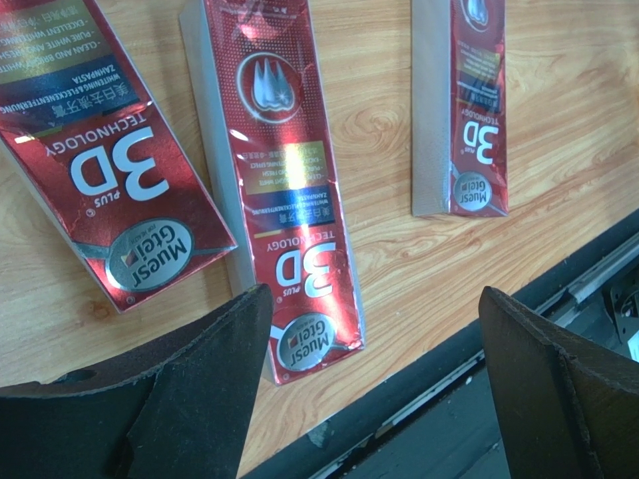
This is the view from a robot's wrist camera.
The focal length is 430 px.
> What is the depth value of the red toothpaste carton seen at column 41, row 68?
Approximately 162 mm
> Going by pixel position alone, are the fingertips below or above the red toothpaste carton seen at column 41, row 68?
Below
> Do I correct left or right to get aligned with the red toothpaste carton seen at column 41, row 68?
Left
